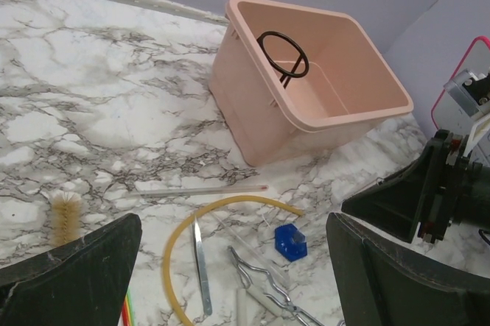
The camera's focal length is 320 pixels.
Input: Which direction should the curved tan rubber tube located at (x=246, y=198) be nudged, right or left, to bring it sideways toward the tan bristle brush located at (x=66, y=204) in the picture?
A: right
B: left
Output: B
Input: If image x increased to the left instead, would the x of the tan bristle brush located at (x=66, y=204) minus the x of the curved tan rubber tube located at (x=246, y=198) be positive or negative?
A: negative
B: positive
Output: B
